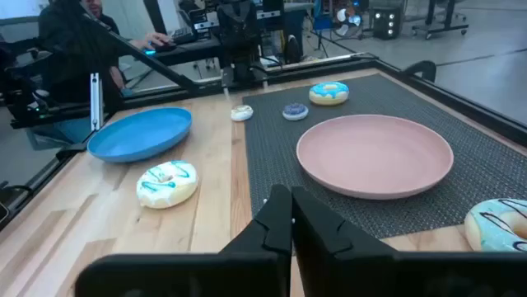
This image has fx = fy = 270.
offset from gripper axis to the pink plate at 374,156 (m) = 0.145 to the right / 0.086 down
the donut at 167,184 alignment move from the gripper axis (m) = 0.137 to the left / 0.109 down
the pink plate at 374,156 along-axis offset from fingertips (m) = 0.258
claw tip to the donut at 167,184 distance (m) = 0.277
